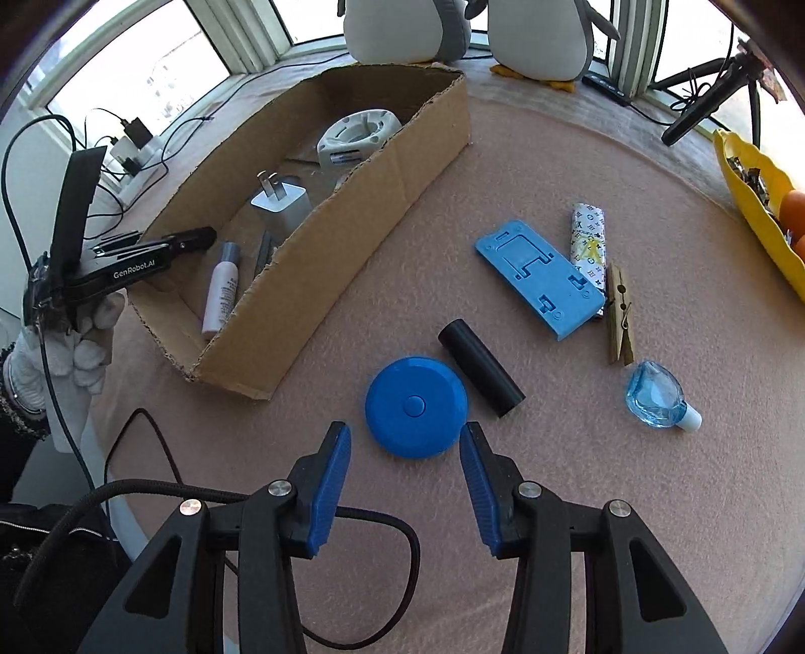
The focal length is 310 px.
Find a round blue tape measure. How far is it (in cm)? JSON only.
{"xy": [417, 398], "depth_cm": 14.5}
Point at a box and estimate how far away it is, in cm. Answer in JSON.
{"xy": [277, 312], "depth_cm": 13.9}
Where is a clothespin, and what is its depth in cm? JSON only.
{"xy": [619, 298], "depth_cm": 14.1}
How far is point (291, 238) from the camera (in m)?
0.121
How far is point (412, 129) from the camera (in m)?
0.139
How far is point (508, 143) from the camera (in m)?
0.204
